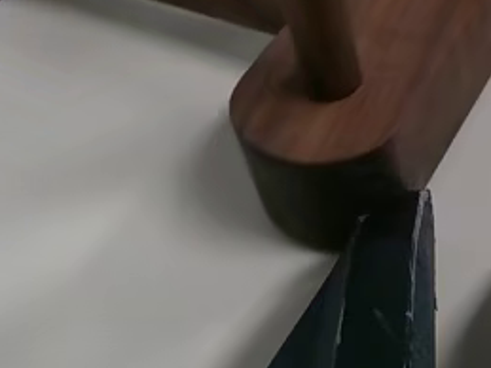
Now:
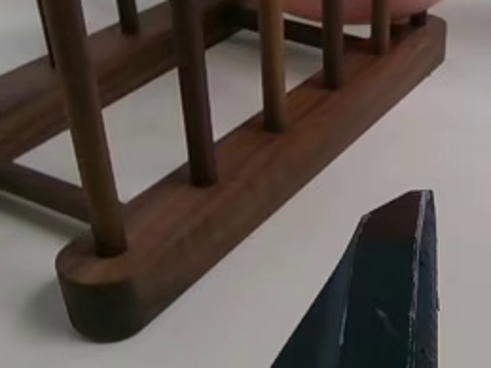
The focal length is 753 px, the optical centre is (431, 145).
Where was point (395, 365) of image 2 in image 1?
on the gripper
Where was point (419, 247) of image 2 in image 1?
on the gripper
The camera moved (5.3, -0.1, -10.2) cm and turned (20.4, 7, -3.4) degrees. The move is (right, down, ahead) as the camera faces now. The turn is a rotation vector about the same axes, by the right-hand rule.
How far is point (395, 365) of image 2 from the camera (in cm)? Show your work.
Match in image 1: it moves with the camera, so can't triangulate
Estimated depth ≈ 6.5 cm
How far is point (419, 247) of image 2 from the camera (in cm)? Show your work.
Match in image 1: it moves with the camera, so can't triangulate
Estimated depth ≈ 8.1 cm
